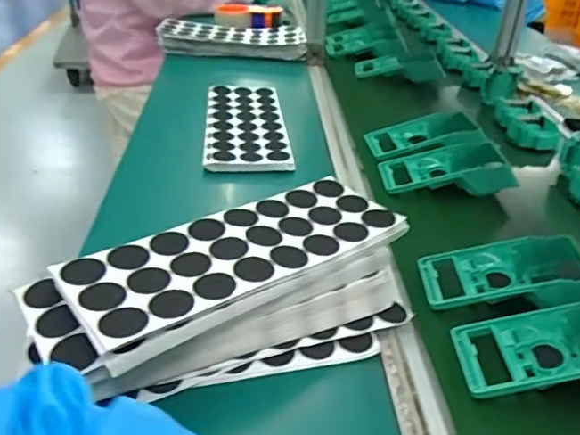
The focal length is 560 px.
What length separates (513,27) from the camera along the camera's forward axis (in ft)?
4.05

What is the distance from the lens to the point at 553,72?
126.5cm

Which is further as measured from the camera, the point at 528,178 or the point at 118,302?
the point at 528,178

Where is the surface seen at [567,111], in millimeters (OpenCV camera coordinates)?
(543, -207, 1066)

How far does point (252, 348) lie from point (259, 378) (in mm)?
25

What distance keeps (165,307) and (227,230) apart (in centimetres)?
11.3

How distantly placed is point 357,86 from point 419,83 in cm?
13.3

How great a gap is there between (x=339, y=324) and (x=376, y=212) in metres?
0.12

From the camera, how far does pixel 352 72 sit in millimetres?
1219

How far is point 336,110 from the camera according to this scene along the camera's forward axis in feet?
3.98

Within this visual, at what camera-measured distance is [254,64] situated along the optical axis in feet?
4.05

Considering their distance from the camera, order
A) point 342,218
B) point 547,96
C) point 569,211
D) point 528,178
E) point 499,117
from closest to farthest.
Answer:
point 342,218
point 569,211
point 528,178
point 499,117
point 547,96

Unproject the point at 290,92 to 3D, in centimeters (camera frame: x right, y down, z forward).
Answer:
(0.3, -27.1, 120.9)

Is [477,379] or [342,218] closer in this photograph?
[477,379]

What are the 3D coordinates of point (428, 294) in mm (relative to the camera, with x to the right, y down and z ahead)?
(148, 83, 593)

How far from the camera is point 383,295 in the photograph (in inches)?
21.47

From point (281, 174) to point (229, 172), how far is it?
0.07m

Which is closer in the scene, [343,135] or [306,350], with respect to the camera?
[306,350]

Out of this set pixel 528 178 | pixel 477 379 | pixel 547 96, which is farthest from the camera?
pixel 547 96

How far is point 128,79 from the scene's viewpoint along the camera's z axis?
1.63 m

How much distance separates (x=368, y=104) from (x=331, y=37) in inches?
11.55

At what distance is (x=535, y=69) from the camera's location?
4.144ft

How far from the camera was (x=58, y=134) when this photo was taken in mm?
2620
